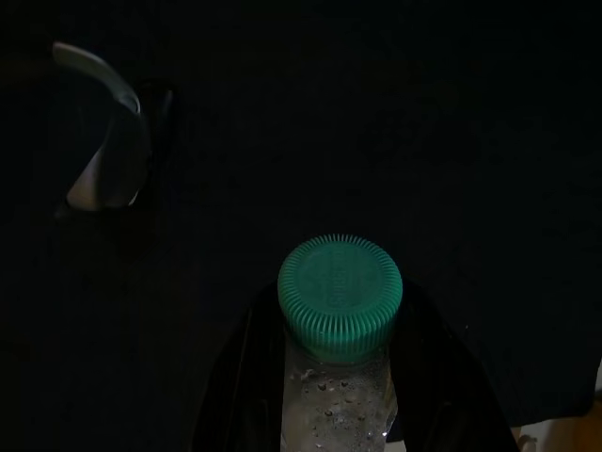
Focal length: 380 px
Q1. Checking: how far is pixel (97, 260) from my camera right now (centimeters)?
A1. 58.1

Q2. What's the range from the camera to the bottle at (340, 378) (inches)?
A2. 3.5

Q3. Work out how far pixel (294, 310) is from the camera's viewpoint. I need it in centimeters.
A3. 7.9

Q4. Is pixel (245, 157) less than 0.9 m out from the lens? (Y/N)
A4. Y

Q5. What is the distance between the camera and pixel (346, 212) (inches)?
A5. 23.9

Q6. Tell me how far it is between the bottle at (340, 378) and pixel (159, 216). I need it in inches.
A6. 21.3

